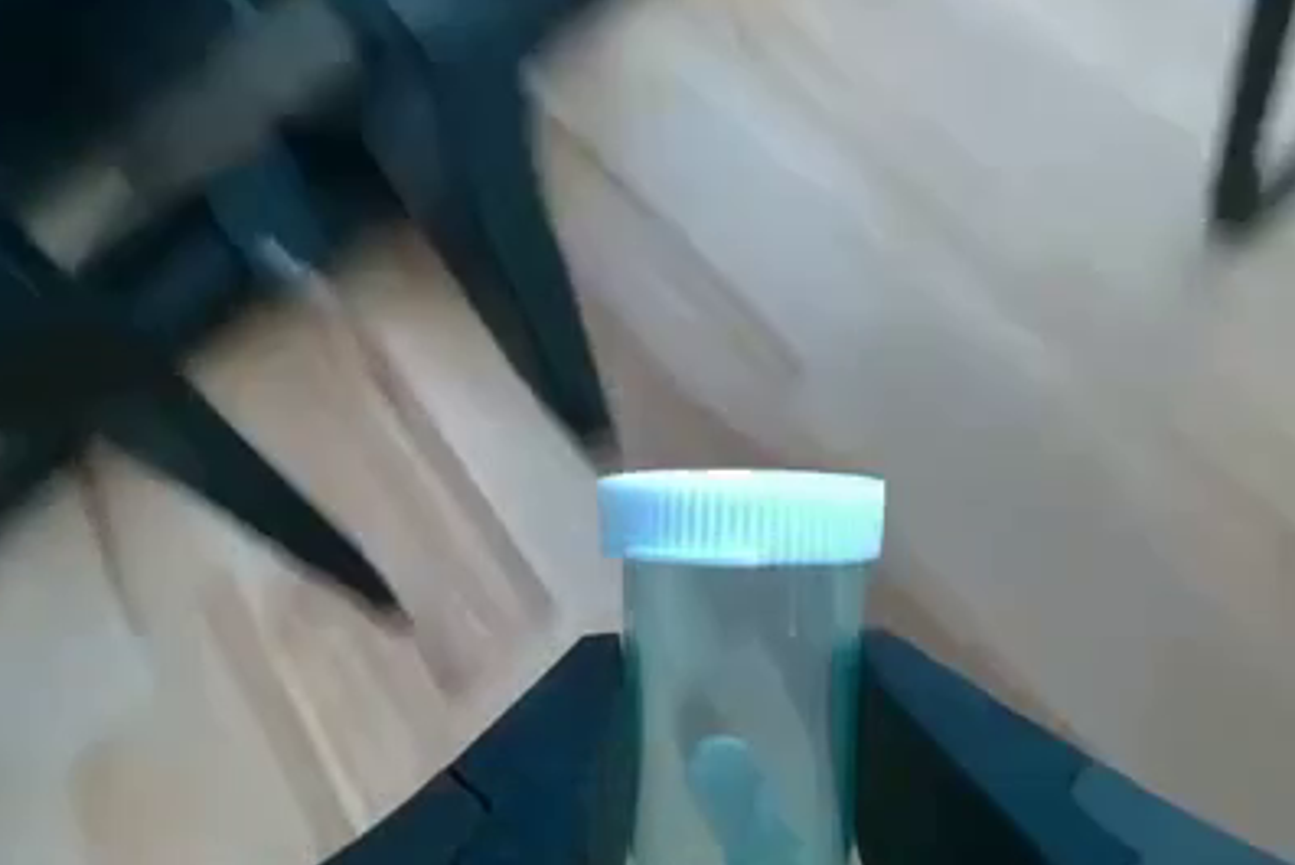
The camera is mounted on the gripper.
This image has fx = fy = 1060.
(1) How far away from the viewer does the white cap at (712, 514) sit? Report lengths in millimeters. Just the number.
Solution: 94
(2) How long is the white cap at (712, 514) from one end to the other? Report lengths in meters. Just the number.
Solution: 0.026
